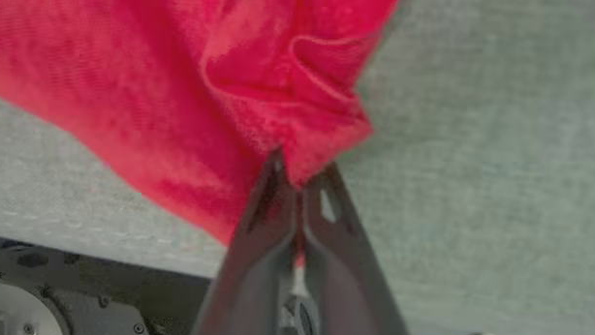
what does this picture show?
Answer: A close-up of dark gripper jaws at a crumpled reddish cloth on a greyish textured surface.
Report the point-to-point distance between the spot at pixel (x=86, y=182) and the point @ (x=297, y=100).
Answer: 0.059 meters.
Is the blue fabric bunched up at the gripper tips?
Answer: It's bunched there, but it's pinkish-red, not blue.
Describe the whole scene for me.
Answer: A bright pinkish-red piece of fabric lies bunched up on a grey-green, woven-looking surface. Dark gripper jaws reach in from the bottom and meet at the fabric. Along the lower left edge there is a dark area with some metallic-looking parts.
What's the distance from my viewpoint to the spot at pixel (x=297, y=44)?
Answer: 0.086 meters.
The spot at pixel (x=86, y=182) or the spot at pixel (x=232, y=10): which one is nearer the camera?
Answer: The spot at pixel (x=232, y=10).
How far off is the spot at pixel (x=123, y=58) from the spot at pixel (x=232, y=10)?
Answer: 0.026 meters.
